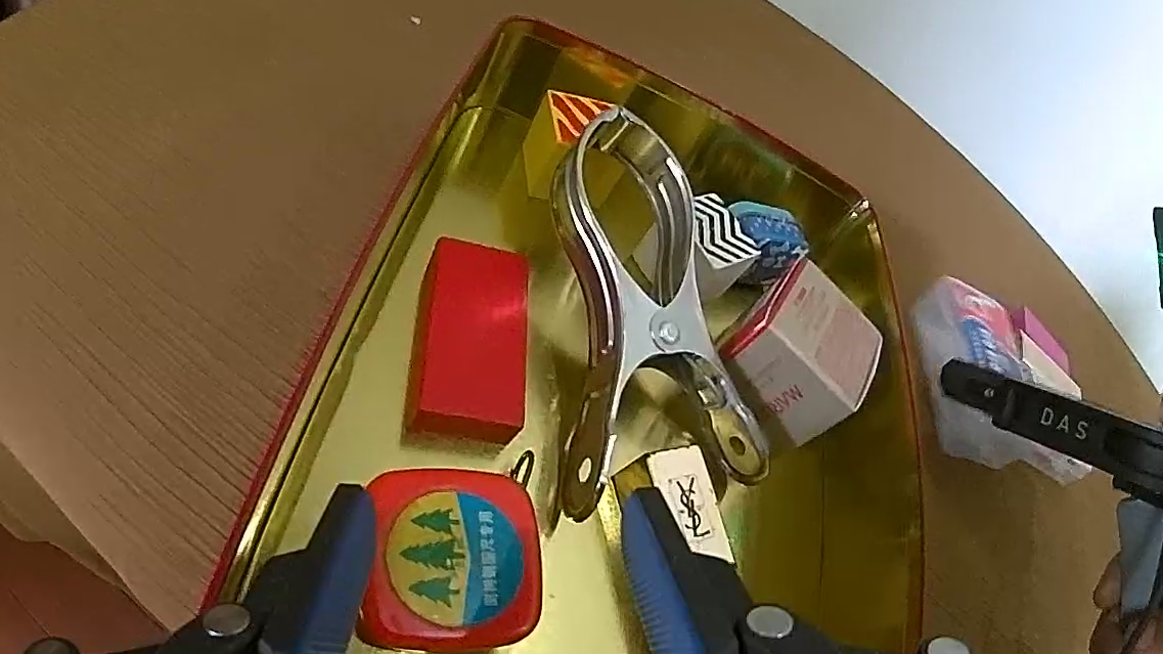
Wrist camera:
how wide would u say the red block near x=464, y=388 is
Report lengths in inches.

1.3 inches

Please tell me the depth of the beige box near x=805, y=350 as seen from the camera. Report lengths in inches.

7.2 inches

